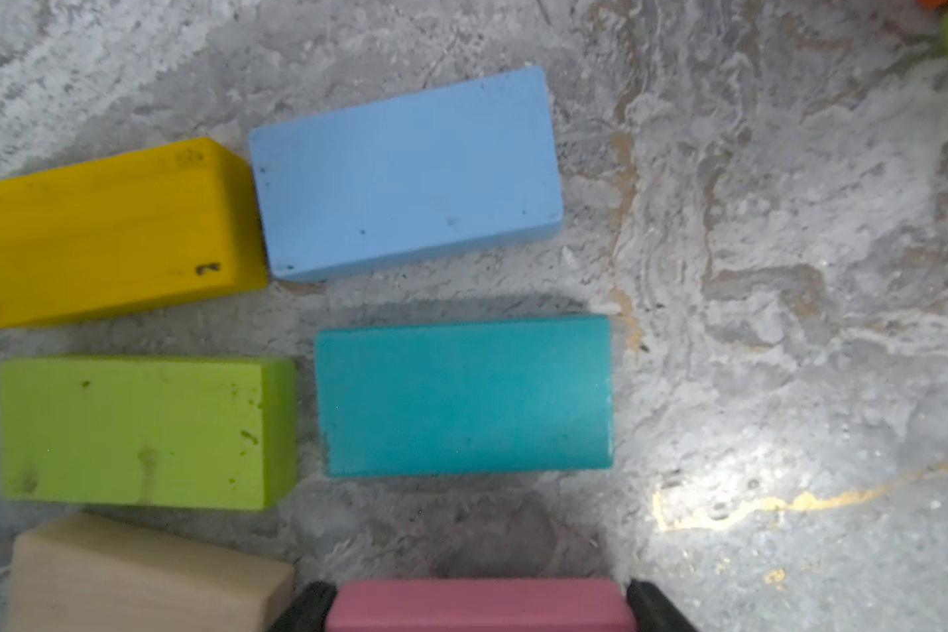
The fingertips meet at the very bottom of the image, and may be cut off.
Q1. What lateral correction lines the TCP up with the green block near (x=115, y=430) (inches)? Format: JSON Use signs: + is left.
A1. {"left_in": 3.1}

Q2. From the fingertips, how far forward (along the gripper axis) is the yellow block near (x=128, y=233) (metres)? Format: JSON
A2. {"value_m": 0.032}

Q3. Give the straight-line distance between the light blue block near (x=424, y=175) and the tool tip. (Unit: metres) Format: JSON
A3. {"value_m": 0.085}

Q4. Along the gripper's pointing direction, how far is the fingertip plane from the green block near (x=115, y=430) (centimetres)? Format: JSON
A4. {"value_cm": 1.7}

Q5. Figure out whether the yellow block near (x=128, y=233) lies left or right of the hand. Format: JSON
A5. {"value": "left"}

